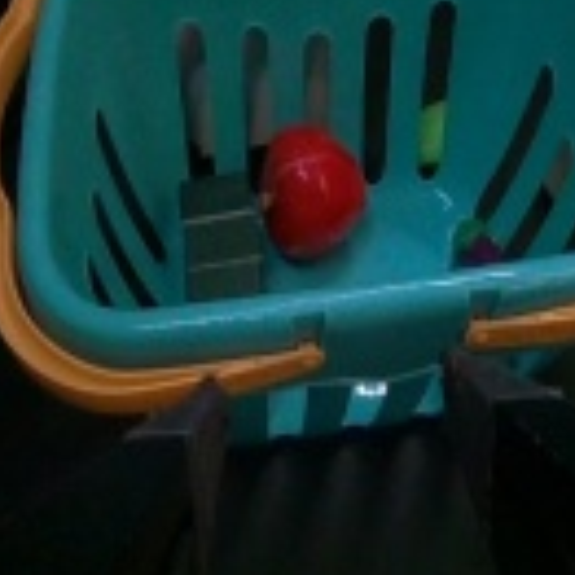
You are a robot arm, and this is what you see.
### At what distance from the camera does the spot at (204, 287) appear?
32.3 centimetres

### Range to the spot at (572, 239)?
30.5 centimetres

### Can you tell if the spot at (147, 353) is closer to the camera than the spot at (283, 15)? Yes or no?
yes

